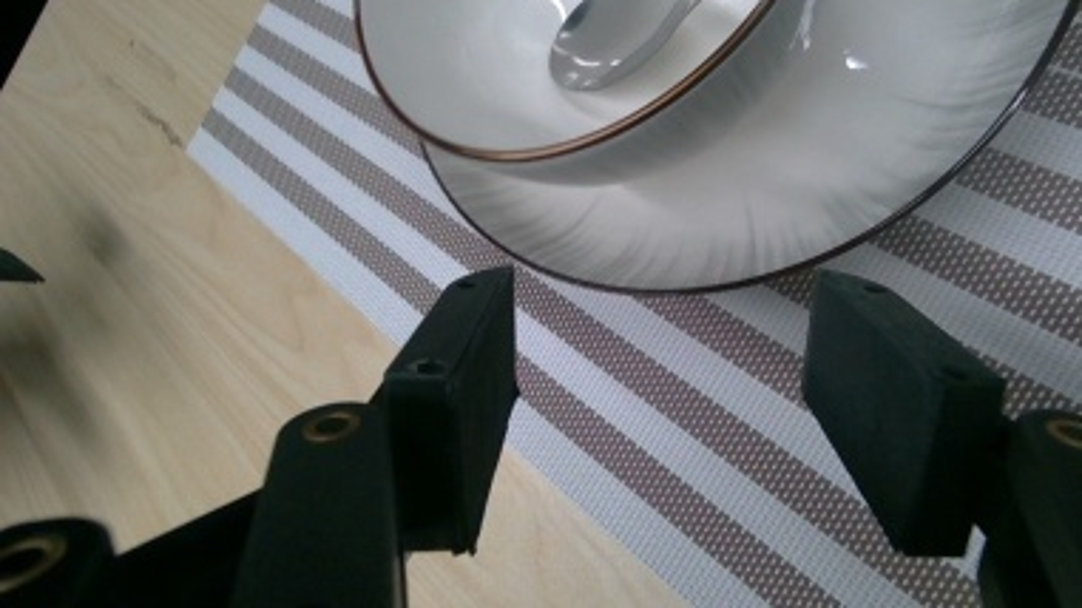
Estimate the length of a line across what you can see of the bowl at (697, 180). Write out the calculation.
Physical size ≈ 13.3 cm
Edges: (396, 109), (1015, 109)
Apparent size = 1015 − 396 = 619 px
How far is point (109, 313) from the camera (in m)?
0.302
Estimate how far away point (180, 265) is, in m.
0.285
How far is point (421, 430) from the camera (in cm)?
7.0
